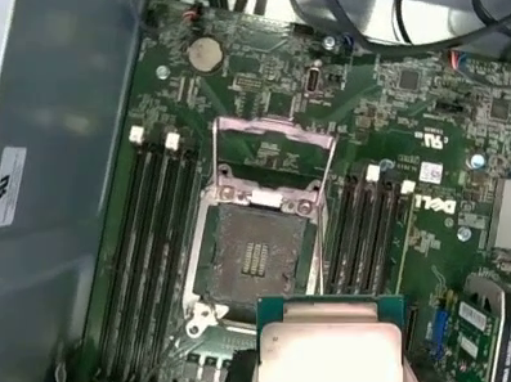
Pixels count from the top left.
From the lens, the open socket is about 30.0cm away.
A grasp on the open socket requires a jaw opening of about 7.5cm.
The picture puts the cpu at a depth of 15.0cm.
